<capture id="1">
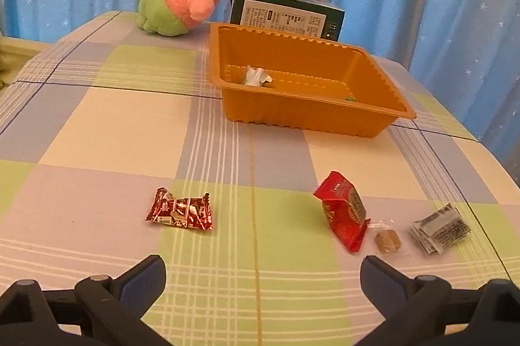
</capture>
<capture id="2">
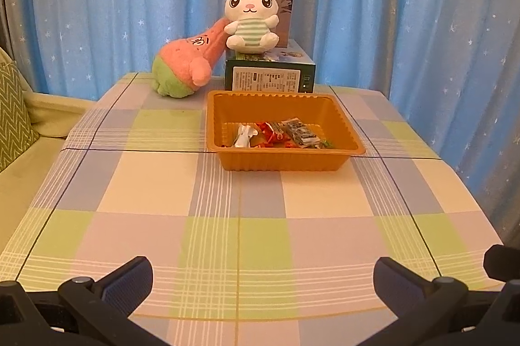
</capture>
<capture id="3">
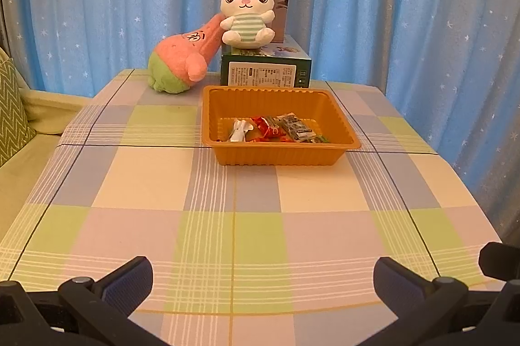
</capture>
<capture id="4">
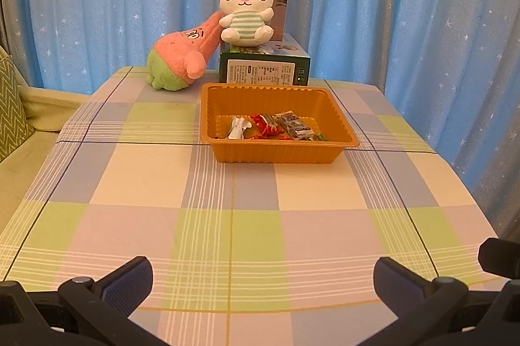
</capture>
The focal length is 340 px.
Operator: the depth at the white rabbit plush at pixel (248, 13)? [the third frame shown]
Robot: 696 millimeters
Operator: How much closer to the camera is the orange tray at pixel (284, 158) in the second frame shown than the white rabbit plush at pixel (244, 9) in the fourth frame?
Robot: 116 millimeters
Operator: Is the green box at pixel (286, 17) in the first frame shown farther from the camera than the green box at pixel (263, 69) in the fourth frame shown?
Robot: no
